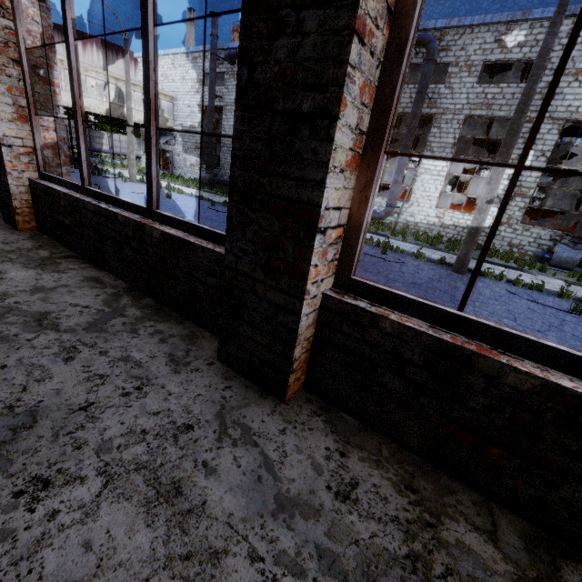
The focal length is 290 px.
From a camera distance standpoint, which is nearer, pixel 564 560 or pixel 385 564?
pixel 385 564

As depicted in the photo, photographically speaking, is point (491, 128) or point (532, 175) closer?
point (532, 175)

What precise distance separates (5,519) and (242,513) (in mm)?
849

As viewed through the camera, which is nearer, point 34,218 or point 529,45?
point 34,218

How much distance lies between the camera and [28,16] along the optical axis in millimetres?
3383

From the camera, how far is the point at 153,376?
1819 millimetres

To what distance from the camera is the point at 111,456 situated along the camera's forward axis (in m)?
1.32

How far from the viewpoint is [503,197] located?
16375mm

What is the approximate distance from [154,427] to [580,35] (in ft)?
73.2

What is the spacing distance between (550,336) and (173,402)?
8.13m

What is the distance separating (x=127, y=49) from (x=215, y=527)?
25936 millimetres

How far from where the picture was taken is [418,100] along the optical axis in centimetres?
1652

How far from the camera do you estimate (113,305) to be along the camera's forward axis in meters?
2.54

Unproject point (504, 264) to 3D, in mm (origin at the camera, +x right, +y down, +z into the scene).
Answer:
(10236, -1288, 13969)

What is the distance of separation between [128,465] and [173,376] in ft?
1.99

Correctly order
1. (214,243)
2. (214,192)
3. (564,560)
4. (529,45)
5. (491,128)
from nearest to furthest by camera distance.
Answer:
(564,560)
(214,243)
(529,45)
(214,192)
(491,128)

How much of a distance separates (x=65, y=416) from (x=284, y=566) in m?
1.25

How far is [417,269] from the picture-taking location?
10.4 metres

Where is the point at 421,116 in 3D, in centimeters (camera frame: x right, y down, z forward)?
(823, -1099, 1836)

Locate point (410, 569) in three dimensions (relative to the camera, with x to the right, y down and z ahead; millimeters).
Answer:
(451, 1052, 1099)

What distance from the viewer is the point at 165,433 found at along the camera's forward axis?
4.82ft

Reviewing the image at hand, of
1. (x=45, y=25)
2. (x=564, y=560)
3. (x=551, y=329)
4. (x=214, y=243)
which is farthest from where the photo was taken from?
(x=551, y=329)

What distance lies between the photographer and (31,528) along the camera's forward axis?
3.40ft
